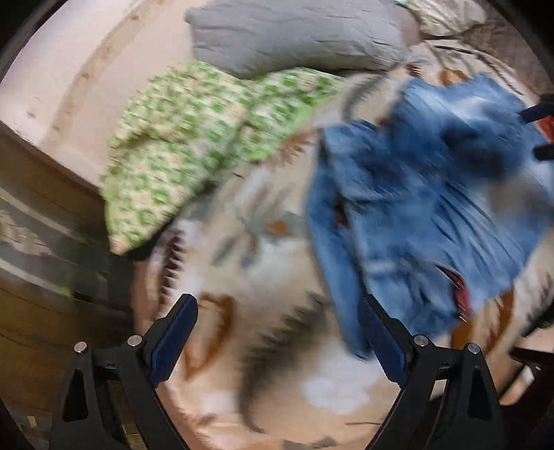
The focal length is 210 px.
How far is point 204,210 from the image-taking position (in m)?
0.382

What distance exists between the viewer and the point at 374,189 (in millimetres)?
242

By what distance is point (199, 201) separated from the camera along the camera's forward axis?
395 mm

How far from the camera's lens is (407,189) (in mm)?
231

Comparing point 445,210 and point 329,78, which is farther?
point 329,78

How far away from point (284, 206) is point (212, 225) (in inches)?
5.35

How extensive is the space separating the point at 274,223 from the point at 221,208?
112 mm

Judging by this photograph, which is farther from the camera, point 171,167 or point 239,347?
point 171,167

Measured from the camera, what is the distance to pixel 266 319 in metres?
0.267

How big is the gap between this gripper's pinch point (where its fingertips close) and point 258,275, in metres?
0.171

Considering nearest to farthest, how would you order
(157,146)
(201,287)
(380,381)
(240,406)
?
(380,381) → (240,406) → (201,287) → (157,146)

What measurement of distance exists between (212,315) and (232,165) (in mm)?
274

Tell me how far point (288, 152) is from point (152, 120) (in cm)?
33.7

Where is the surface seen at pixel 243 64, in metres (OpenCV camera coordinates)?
(-0.073, -0.397, 0.363)

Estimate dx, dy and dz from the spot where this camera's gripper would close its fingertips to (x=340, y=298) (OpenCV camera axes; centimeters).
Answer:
(7.6, 3.6, 10.4)

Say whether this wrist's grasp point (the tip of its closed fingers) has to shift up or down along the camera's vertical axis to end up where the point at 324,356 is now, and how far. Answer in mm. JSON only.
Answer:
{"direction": "down", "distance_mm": 103}

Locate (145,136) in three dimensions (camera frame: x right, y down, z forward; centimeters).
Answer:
(-31.2, -24.3, 39.8)

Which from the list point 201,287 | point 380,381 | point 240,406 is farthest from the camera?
point 201,287

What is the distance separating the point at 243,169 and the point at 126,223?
10.71 inches

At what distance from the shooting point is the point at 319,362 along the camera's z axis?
0.216 metres

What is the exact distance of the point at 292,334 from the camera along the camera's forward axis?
0.244m

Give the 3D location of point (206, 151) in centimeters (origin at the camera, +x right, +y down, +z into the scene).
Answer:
(-12.8, -16.0, 35.4)

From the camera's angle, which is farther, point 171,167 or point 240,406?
point 171,167

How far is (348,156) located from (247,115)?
0.224 meters

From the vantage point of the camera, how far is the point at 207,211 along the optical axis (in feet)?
1.244

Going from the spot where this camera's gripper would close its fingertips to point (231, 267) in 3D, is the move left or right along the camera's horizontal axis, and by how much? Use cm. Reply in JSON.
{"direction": "left", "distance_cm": 6.9}

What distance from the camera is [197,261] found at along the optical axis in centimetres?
36.1
